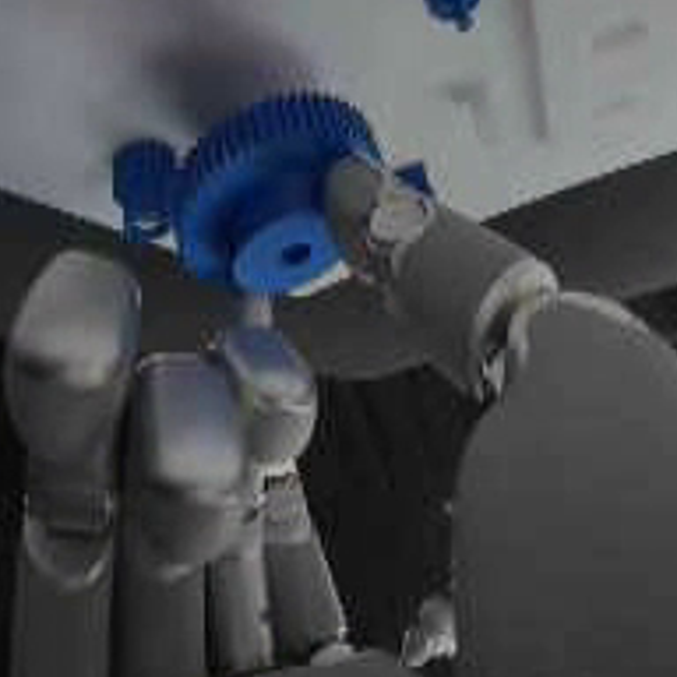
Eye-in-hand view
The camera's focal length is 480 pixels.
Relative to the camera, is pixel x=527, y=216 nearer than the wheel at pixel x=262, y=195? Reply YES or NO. NO
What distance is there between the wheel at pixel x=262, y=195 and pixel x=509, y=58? 3.4 in
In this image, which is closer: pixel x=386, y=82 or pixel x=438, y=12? pixel x=438, y=12
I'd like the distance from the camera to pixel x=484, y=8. 4.6 in
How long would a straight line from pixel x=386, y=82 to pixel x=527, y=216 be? 6.2 in
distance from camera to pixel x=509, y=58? 5.4 in
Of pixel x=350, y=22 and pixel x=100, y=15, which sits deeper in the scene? pixel x=350, y=22
